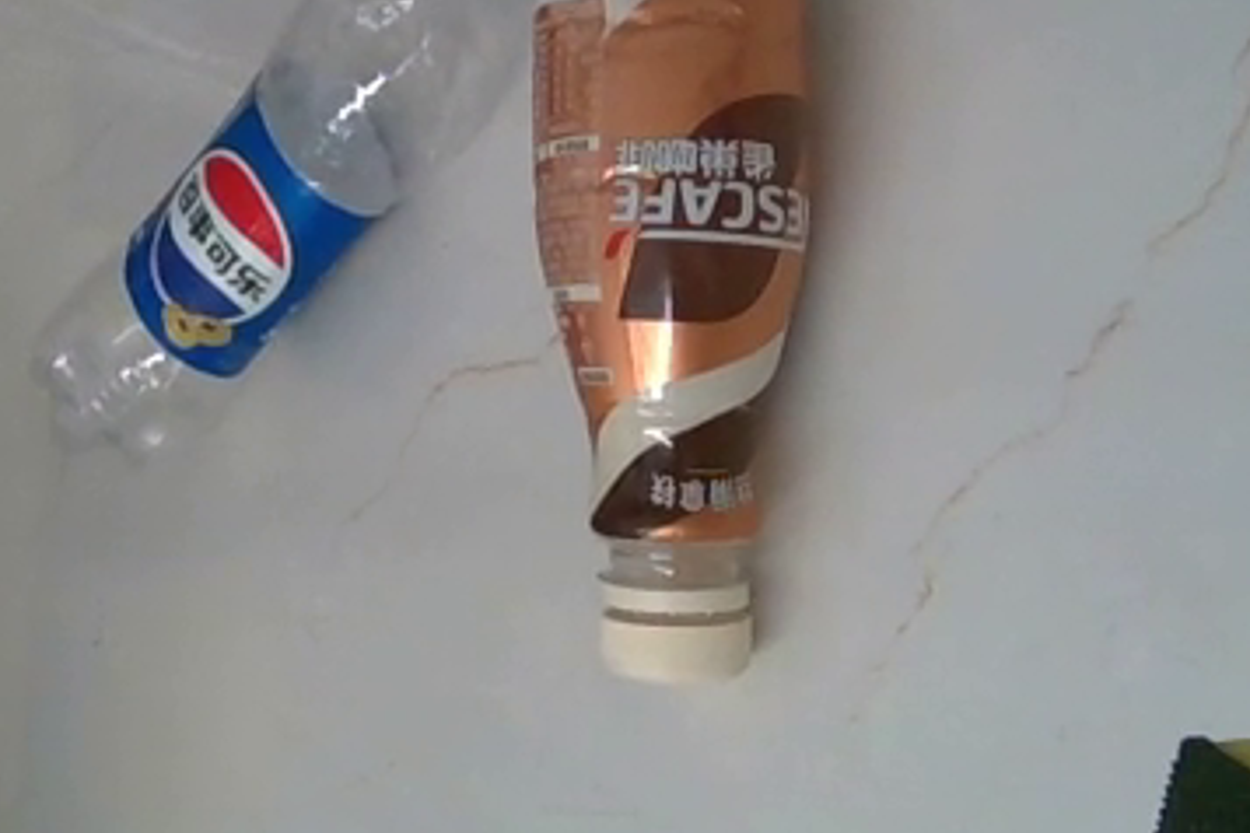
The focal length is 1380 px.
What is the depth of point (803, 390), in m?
0.30
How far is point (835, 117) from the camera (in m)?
0.31
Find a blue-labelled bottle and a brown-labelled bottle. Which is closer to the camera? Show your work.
Blue-labelled bottle: at (260, 201), depth ≈ 38.6 cm
Brown-labelled bottle: at (670, 253), depth ≈ 27.6 cm
Depths: 27.6 < 38.6
Closer to the camera: brown-labelled bottle
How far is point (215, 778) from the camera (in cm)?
43.6
